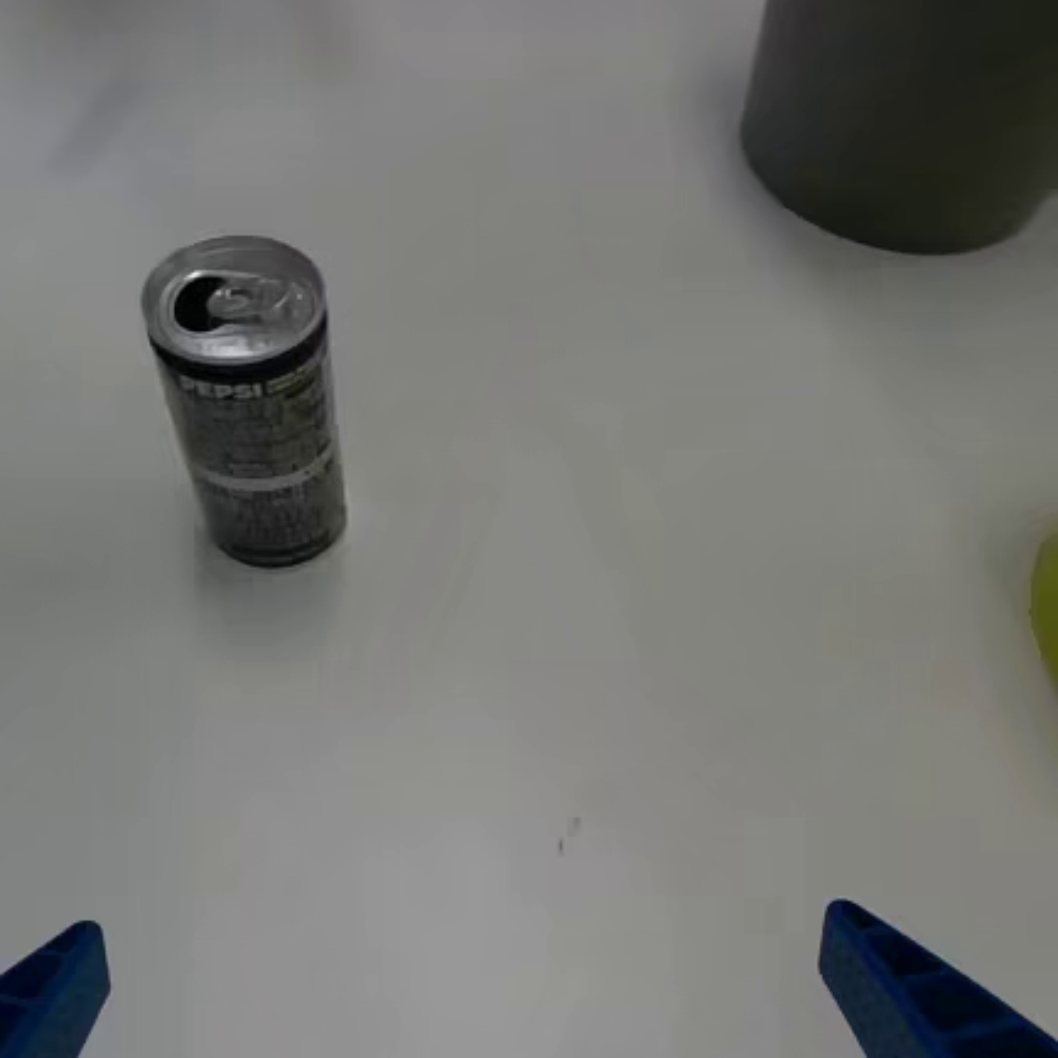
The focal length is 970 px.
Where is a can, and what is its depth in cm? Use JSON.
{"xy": [241, 352], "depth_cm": 26.2}
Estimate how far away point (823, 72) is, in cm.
41.1
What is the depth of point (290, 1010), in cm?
27.3
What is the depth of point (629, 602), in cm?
34.9
